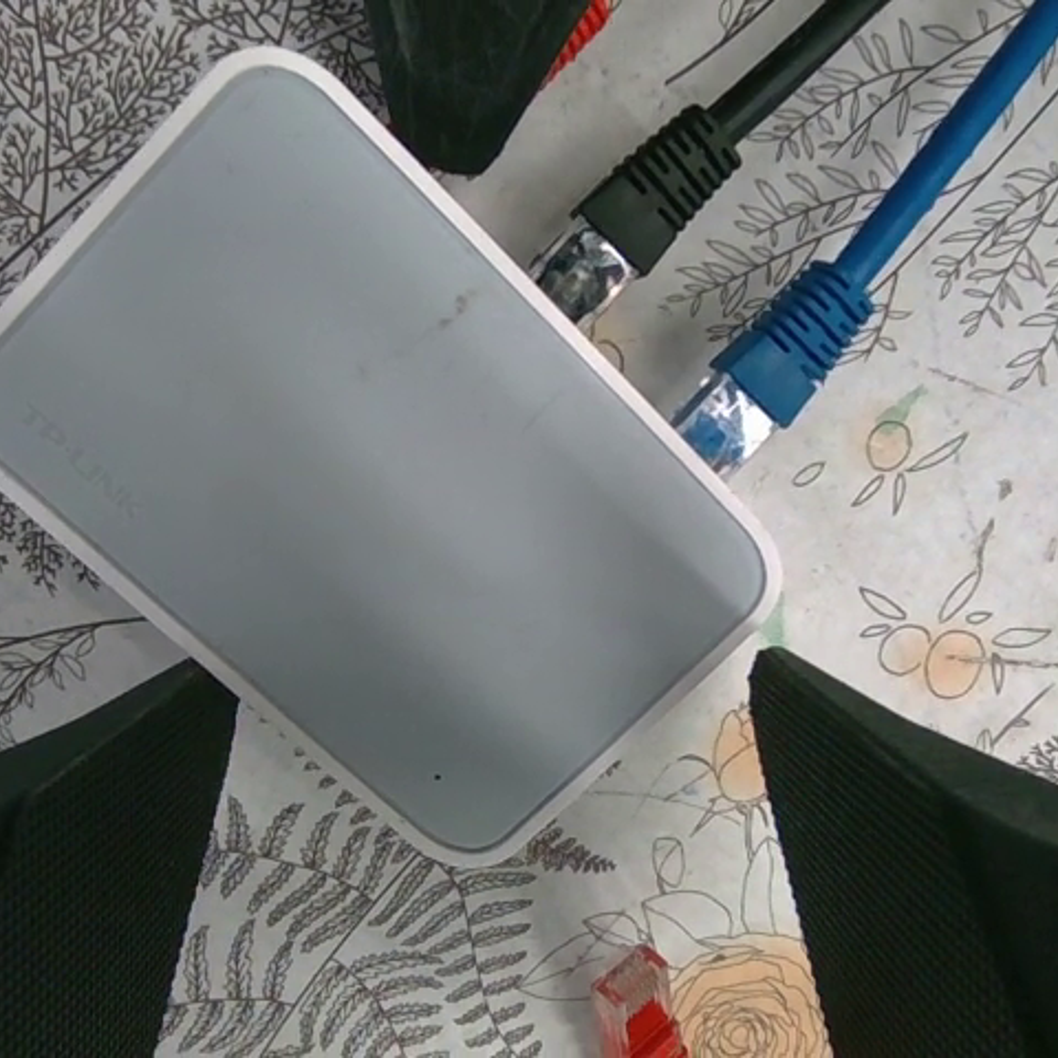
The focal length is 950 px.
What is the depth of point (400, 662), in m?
0.135
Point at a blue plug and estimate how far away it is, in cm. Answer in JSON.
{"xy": [776, 362], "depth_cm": 13.6}
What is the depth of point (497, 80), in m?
0.117
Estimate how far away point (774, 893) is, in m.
0.173
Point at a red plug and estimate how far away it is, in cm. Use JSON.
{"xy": [633, 1019], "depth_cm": 15.1}
